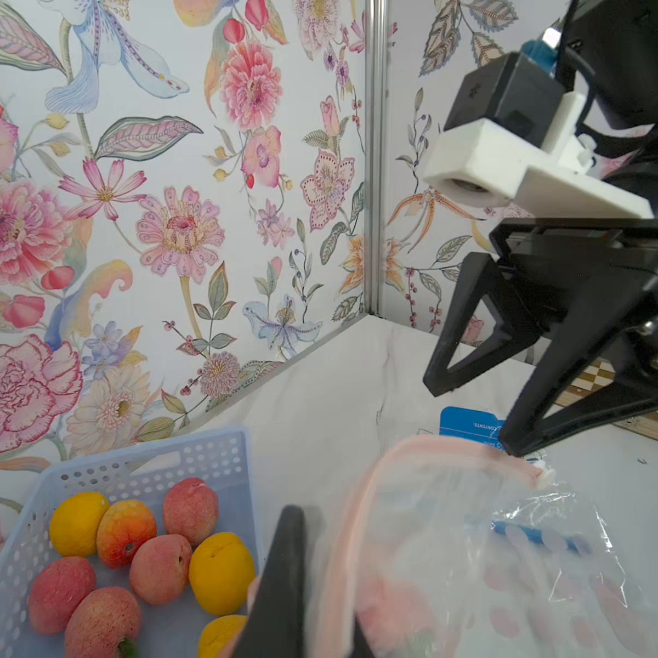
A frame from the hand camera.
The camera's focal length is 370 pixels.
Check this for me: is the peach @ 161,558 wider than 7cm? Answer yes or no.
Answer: no
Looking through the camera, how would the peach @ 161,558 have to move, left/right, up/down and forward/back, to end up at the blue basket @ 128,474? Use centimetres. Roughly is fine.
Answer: left: 8cm; up: 4cm; forward: 10cm
